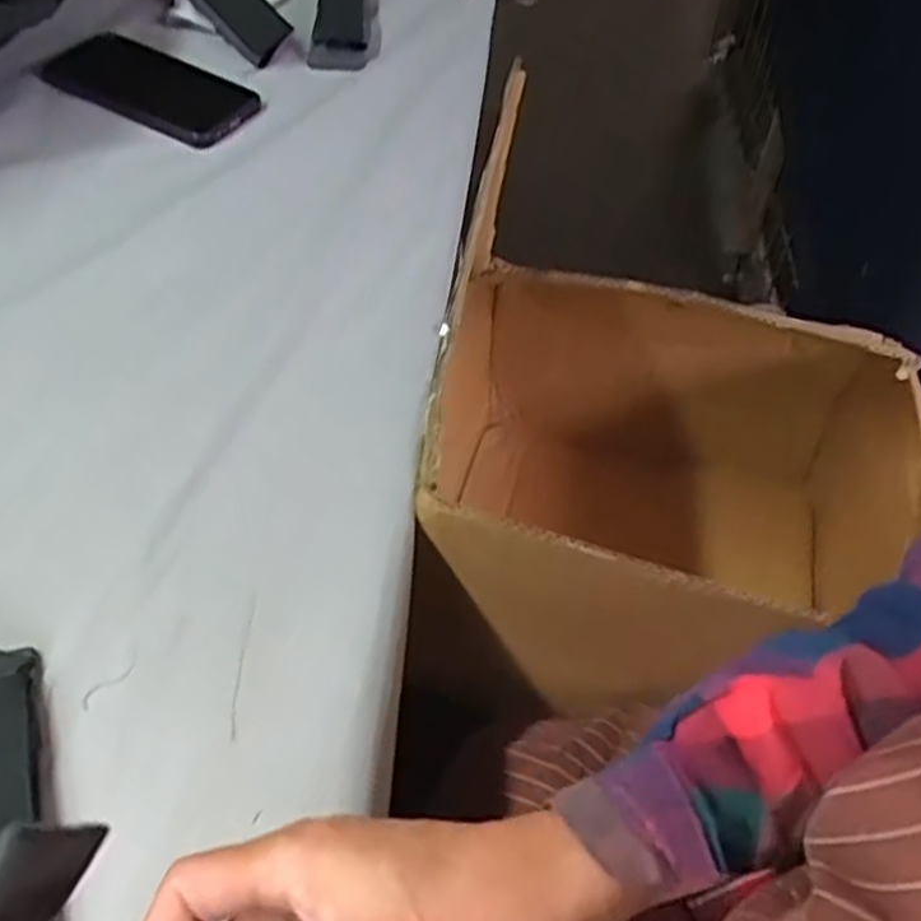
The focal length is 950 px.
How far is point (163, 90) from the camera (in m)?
0.72
